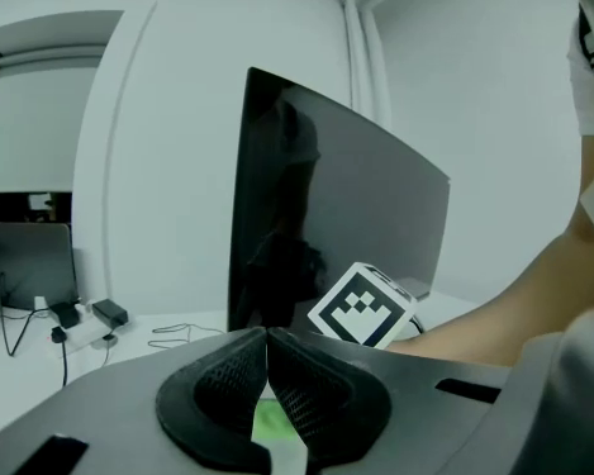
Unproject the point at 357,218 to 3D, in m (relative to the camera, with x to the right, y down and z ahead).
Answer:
(0.090, -0.028, 0.284)

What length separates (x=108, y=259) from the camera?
0.40m

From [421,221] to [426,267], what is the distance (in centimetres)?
15.3

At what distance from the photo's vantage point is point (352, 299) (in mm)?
160

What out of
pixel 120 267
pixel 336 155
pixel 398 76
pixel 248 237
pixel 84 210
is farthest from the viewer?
pixel 398 76

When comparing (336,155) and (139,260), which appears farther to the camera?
(139,260)

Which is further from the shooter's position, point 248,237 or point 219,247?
point 219,247

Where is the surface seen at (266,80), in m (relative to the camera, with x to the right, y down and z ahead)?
(-0.026, -0.169, 0.169)

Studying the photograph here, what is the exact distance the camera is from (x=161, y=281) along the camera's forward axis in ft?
1.68

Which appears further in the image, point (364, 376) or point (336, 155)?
point (336, 155)

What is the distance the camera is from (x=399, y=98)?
1.10m

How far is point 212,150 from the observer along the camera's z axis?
21.70 inches

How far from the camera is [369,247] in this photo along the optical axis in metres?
0.31

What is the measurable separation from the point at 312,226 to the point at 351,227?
7.2 centimetres

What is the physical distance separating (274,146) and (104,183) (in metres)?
0.54

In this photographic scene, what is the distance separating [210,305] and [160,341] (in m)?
0.28

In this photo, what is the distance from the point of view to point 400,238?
367 mm

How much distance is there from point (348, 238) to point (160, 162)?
564mm

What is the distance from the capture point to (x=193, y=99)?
482 mm

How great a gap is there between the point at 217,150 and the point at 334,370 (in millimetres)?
661

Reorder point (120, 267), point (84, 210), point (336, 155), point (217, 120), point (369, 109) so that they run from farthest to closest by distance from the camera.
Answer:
point (369, 109) → point (217, 120) → point (120, 267) → point (84, 210) → point (336, 155)

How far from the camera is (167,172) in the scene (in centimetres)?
48.1

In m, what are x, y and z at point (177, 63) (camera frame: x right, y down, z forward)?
(-0.370, -0.589, 0.423)
